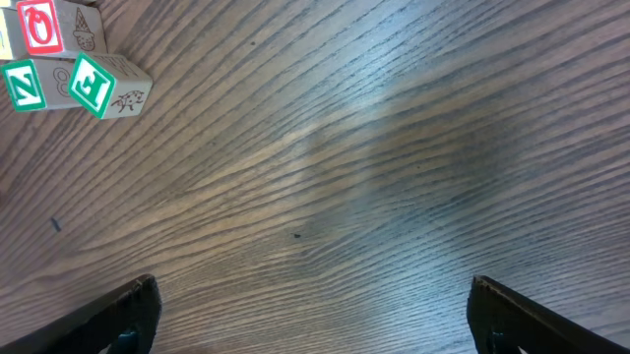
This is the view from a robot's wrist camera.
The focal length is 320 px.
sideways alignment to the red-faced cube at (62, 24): 147 millimeters to the left
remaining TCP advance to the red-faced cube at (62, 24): 133 millimeters
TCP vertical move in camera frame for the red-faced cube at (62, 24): up
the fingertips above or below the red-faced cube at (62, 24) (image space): below
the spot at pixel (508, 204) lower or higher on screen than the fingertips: higher
